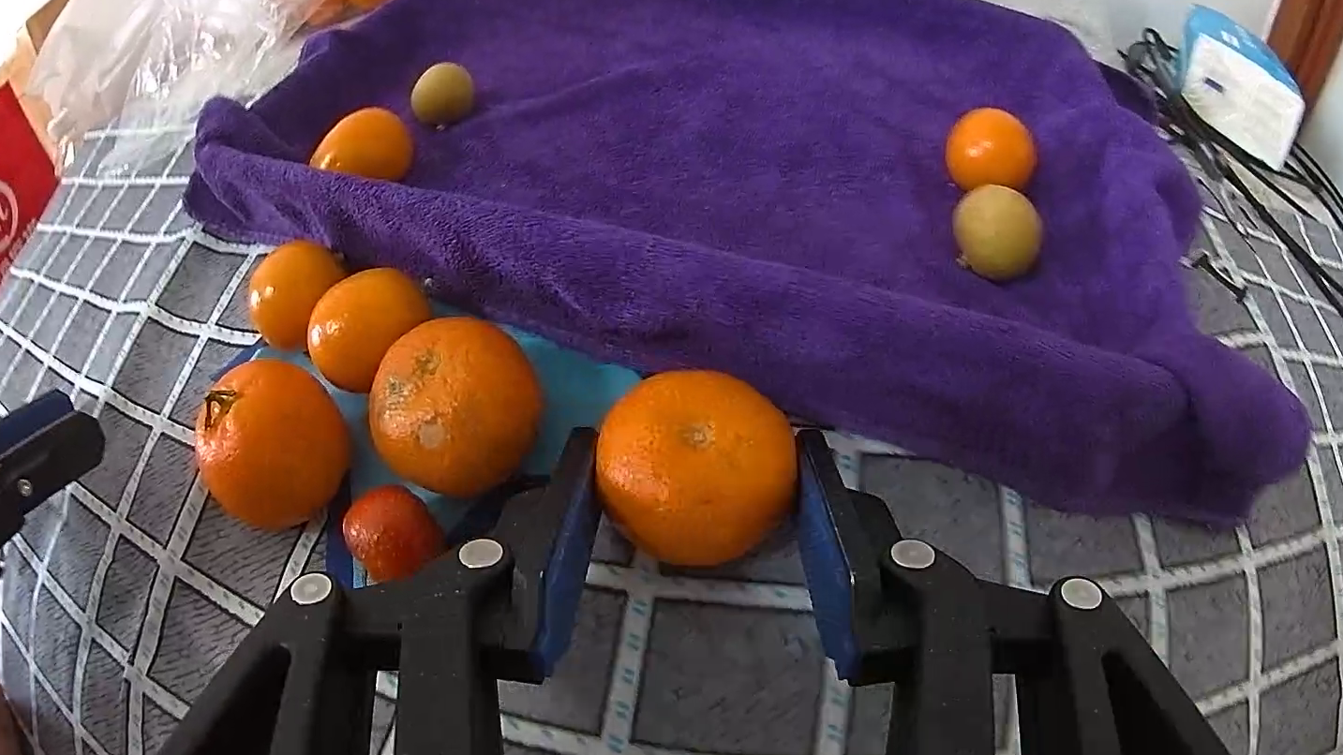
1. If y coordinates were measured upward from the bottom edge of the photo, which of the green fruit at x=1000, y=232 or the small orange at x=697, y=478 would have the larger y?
The green fruit.
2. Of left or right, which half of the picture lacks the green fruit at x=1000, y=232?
Left.
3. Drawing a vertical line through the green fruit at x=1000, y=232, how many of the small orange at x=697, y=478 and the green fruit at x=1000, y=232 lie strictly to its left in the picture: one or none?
One.
